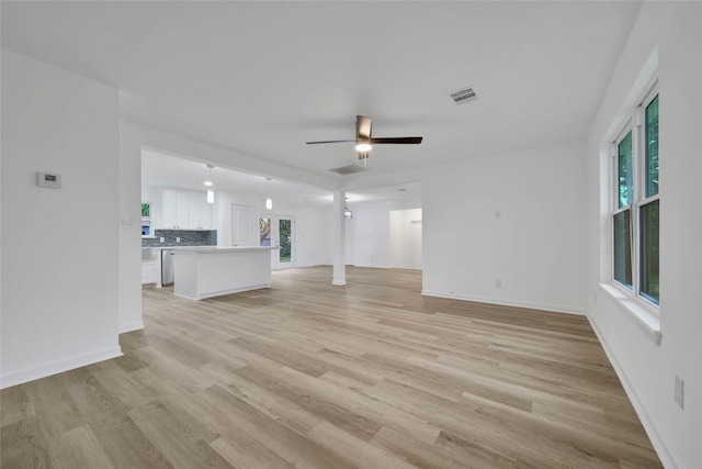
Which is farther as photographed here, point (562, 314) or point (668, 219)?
point (562, 314)

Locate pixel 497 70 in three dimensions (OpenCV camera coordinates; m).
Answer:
(1.25, -1.40, 2.42)

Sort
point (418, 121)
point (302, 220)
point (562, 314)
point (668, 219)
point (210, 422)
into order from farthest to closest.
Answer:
point (302, 220)
point (562, 314)
point (418, 121)
point (210, 422)
point (668, 219)

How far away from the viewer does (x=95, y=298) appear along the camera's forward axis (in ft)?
8.49

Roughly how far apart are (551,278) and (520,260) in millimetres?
480

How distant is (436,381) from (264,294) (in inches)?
166

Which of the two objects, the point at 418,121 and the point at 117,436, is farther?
the point at 418,121

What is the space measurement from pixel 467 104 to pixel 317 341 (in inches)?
119

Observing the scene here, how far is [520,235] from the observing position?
15.2ft

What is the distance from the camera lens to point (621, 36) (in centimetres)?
201

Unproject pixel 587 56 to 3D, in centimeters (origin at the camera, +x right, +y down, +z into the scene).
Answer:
(187, -140, 223)

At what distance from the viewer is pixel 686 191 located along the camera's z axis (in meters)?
1.22

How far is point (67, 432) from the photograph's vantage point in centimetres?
165

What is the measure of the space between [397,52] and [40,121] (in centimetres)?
295

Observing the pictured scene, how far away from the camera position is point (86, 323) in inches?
99.6

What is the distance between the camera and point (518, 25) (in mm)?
1907

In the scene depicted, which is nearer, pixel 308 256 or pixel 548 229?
pixel 548 229

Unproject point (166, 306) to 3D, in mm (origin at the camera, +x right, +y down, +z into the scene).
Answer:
(-3027, 1186, 4629)

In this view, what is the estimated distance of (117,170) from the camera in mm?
2730

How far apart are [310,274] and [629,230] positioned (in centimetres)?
769

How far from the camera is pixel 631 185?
2.39 m

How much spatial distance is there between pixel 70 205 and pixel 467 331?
419 cm

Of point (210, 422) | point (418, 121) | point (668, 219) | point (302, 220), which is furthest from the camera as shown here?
point (302, 220)
